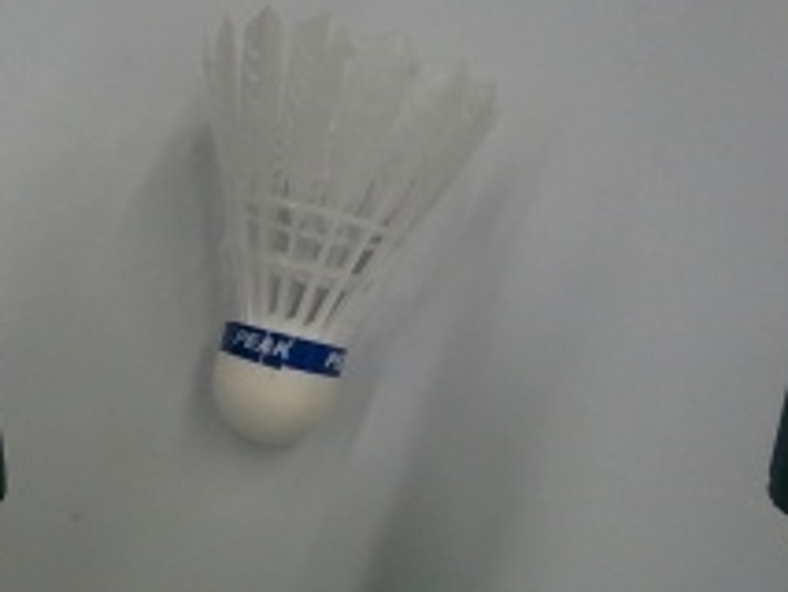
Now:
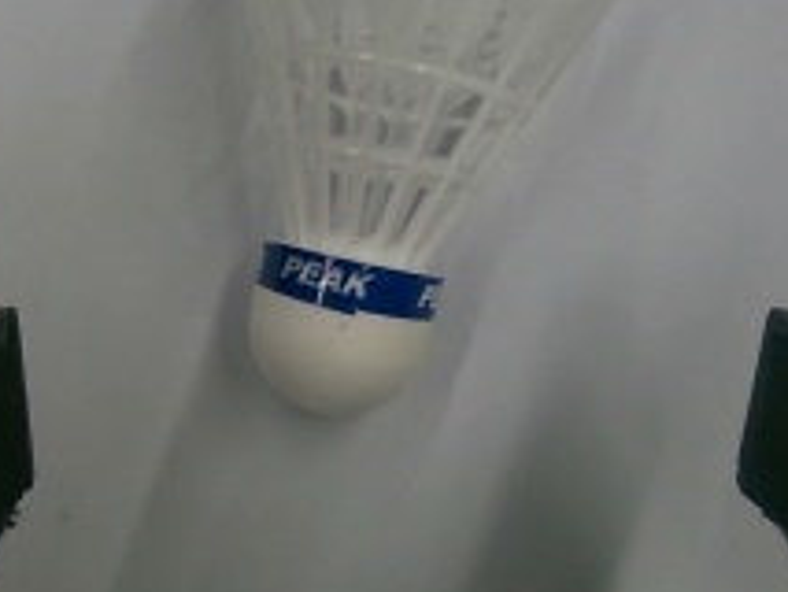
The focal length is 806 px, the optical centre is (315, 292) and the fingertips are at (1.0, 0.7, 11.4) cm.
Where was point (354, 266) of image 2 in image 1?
[283, 337]
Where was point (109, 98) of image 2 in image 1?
[123, 220]
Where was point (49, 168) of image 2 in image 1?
[74, 266]
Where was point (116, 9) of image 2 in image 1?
[132, 160]
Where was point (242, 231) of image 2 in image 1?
[214, 318]
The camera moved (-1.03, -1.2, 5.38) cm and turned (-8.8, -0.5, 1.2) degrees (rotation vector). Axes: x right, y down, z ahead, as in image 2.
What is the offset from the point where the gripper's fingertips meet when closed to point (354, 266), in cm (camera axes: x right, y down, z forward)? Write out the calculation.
Match in image 1: (283, 337)
Lens distortion: small
Corrected for the turn = (283, 337) rotated by (8.8, 0.5, -1.2) degrees = (290, 214)
Disparity in x = 290 - 354 = -64 px
Pixels from centre = 290 - 315 = -25 px
Depth = (focal length * move right - pixels from centre * move ahead) / disparity = (806 * (-1.03) - (-25) * 5.38) / (-64) = (-830.18 - (-134.5)) / (-64) = -695.68 / (-64) = 10.9 cm
Right of the camera = (x - centre x) * depth / focal length = (354 - 315) * 10.9 / 806 = 0.5 cm
Down from the camera = (y - centre y) * depth / focal length = (266 - 292) * 10.9 / 806 = -0.4 cm
Offset = (right, down, depth) - fingertips = (0.5, -0.4, 10.9) - (1.0, 0.7, 11.4) = (-0.5, -1.1, -0.5) cm
Is that point where the fingertips would close? maybe
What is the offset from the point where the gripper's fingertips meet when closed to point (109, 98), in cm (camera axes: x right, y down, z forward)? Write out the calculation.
Match in image 1: (123, 220)
Lens distortion: small
Corrected for the turn = (123, 220) rotated by (8.8, 0.5, -1.2) degrees = (123, 97)
Disparity in x = 123 - 109 = 14 px
Pixels from centre = 123 - 315 = -192 px
Depth = (focal length * move right - pixels from centre * move ahead) / disparity = (806 * (-1.03) - (-192) * 5.38) / 14 = (-830.18 - (-1032.96)) / 14 = 202.78 / 14 = 14.5 cm
Right of the camera = (x - centre x) * depth / focal length = (109 - 315) * 14.5 / 806 = -3.7 cm
Down from the camera = (y - centre y) * depth / focal length = (98 - 292) * 14.5 / 806 = -3.5 cm
Offset = (right, down, depth) - fingertips = (-3.7, -3.5, 14.5) - (1.0, 0.7, 11.4) = (-4.7, -4.2, 3.1) cm
Is that point where the fingertips would close? no
